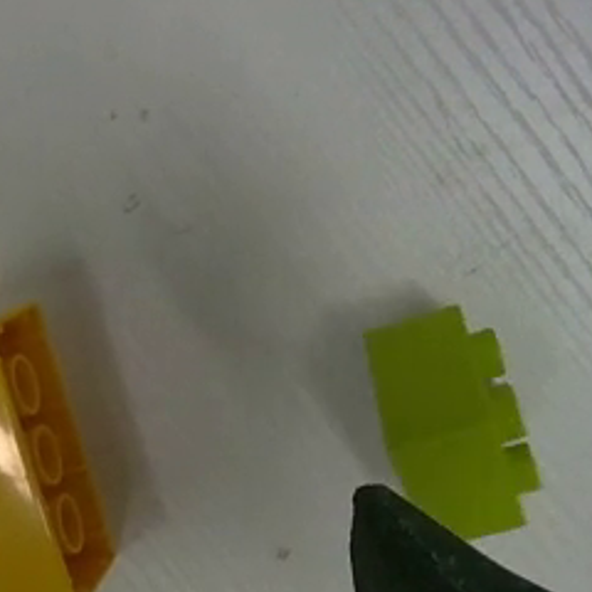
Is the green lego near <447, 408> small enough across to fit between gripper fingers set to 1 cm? No.
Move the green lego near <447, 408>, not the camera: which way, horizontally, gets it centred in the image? Left.
